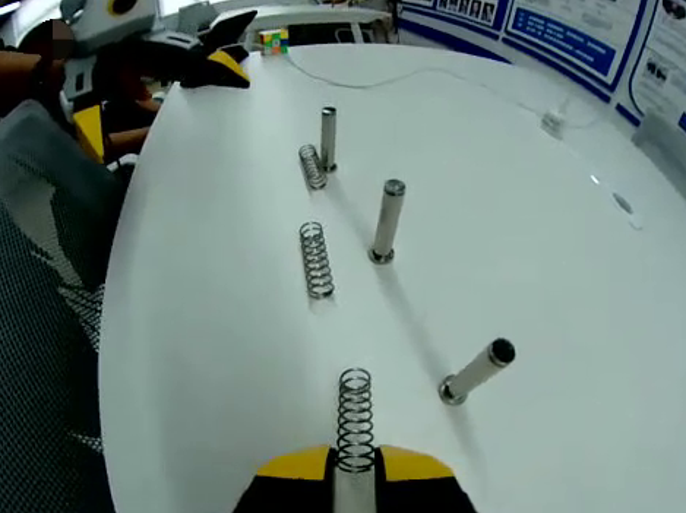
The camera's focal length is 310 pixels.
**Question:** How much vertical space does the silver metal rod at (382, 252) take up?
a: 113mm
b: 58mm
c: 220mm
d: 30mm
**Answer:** b

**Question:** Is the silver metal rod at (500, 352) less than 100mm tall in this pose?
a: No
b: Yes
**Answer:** b

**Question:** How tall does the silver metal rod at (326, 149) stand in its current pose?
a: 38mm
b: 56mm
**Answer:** b

